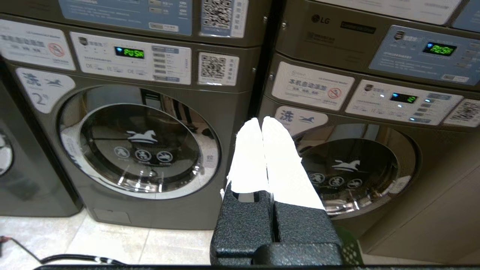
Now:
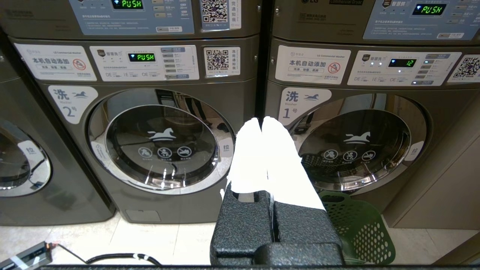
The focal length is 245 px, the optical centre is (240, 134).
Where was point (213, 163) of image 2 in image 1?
[194, 172]
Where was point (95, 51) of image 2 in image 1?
[76, 38]
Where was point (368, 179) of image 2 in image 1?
[350, 205]
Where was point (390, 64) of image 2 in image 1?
[391, 98]
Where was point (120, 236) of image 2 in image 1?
[84, 235]
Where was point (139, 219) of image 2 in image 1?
[107, 219]
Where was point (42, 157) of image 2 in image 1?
[3, 143]
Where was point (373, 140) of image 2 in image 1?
[361, 168]
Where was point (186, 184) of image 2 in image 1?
[163, 190]
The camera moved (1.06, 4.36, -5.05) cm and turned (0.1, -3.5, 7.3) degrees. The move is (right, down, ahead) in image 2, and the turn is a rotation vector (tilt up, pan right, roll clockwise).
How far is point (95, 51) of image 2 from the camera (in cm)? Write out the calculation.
Match in image 1: (76, 38)
Lens distortion: small
Corrected for the turn = (76, 38) rotated by (-0.1, 3.5, -7.3) degrees = (87, 62)
Shift in y = 62 - 51 = 11 px
Pixels from centre = 62 - 134 = -72 px
Depth = (focal length · move down - pixels from centre · move ahead) / shift = (245 · 4.36 - (-72) · (-5.05)) / 11 = (1068.2 - 363.6) / 11 = 704.6 / 11 = 64.1 cm
